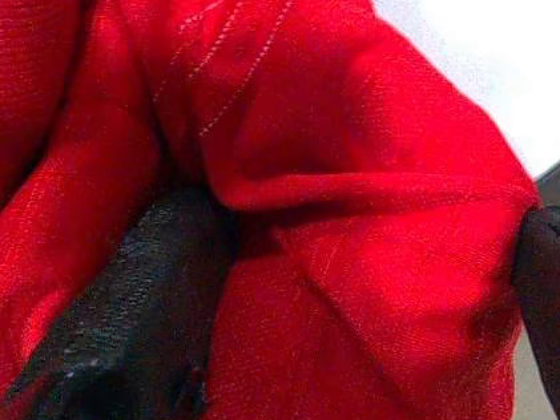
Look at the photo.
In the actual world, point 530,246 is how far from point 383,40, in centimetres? ~4.1 centimetres
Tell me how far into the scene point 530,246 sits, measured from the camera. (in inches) ~3.3 inches
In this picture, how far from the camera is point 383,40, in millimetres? ~88 millimetres
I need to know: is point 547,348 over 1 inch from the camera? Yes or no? Yes
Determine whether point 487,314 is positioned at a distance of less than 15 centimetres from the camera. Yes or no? Yes
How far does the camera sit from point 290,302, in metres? ~0.098 metres
